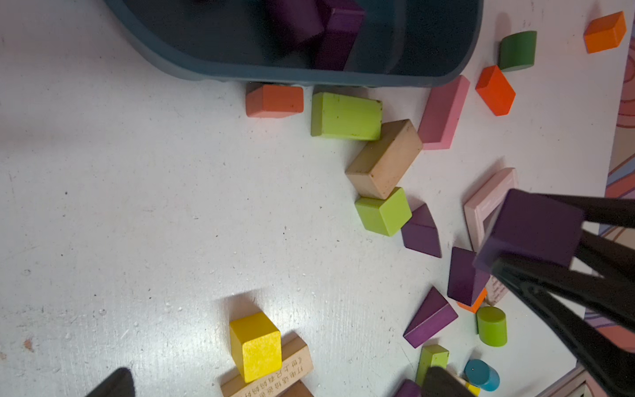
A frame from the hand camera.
Depth comparison of the spot at (307,162) and the spot at (508,379): the farther is the spot at (508,379).
The range from the camera to the spot at (66,36) is 145 mm.
Comparing the spot at (49,136) and the spot at (263,23), the more distant object is the spot at (263,23).
The spot at (42,38) has a depth from the camera of 139 mm.
The scene depth at the spot at (134,89) is 165 mm.
